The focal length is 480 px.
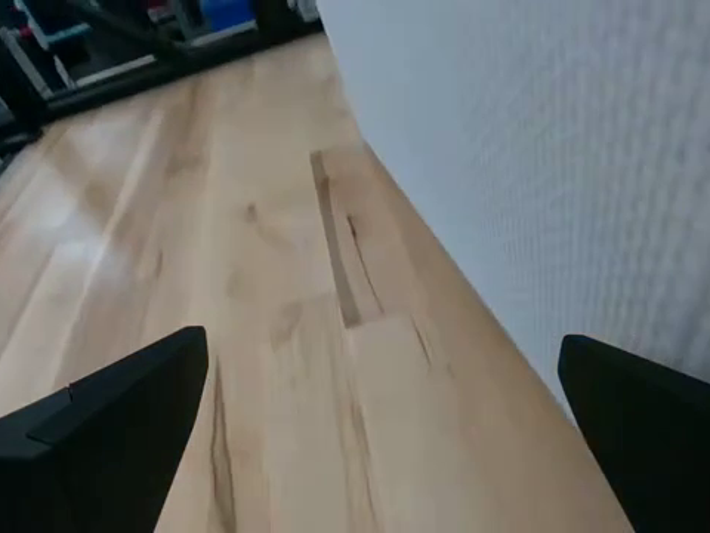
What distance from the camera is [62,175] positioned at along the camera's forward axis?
0.499m

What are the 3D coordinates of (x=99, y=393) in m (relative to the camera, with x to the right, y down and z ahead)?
(-0.039, 0.019, 0.071)

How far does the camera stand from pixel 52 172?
0.513 metres

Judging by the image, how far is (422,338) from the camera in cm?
23.7

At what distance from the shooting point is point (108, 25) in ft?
2.035

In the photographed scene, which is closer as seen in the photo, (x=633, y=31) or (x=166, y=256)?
(x=633, y=31)

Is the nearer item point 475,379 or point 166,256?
point 475,379

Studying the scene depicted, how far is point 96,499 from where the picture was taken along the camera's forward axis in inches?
2.58

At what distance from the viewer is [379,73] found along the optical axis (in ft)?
0.818

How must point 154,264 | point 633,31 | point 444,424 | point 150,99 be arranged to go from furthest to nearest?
point 150,99
point 154,264
point 444,424
point 633,31

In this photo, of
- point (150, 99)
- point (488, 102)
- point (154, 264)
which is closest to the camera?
point (488, 102)

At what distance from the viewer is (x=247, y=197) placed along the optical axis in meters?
0.374

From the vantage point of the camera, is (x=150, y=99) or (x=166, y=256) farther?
(x=150, y=99)

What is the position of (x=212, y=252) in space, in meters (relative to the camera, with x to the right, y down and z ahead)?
(-0.100, -0.010, 0.331)

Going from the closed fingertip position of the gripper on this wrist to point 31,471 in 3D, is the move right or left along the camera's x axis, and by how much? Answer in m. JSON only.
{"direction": "left", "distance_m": 0.044}

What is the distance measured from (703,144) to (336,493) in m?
0.172

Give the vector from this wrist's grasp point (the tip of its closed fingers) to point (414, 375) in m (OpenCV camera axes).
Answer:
(0.020, 0.031, 0.113)

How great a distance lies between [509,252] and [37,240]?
0.408m

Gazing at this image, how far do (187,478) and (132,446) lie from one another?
15.7 cm

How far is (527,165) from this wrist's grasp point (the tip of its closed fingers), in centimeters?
6.3

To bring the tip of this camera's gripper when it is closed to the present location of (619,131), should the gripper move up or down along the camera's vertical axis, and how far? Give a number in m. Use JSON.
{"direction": "up", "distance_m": 0.044}

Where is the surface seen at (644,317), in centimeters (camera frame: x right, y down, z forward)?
(6.0, 1.1, 10.1)

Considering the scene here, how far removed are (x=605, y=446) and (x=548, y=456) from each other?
0.331ft

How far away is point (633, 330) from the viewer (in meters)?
0.107

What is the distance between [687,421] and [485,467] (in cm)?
12.4

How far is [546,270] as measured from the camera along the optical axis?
0.143 m

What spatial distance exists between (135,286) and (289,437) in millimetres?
176
